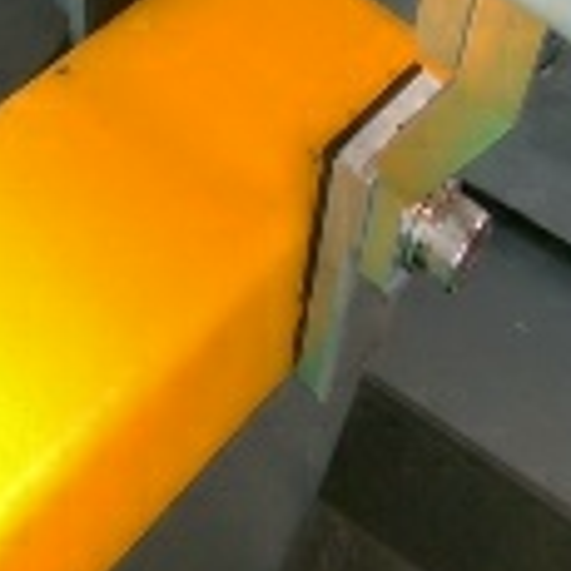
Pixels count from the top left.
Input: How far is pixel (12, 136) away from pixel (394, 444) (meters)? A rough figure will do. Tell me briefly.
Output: Straight-line distance, pixel (12, 136) to pixel (394, 444): 0.20 m.
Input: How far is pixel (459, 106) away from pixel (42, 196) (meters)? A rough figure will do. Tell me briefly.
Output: Straight-line distance, pixel (459, 106) to pixel (42, 196): 0.06 m.
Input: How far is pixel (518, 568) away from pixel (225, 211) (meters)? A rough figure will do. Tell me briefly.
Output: Straight-line distance, pixel (518, 568) to pixel (225, 211): 0.20 m.
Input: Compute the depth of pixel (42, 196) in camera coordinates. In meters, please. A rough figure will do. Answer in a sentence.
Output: Pixel (42, 196) has a depth from the camera of 0.12 m.
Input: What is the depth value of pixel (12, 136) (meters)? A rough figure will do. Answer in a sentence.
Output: Pixel (12, 136) sits 0.12 m from the camera.
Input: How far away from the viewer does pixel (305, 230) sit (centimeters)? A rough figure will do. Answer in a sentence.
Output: From the viewpoint of this photo, pixel (305, 230) is 12 cm away.
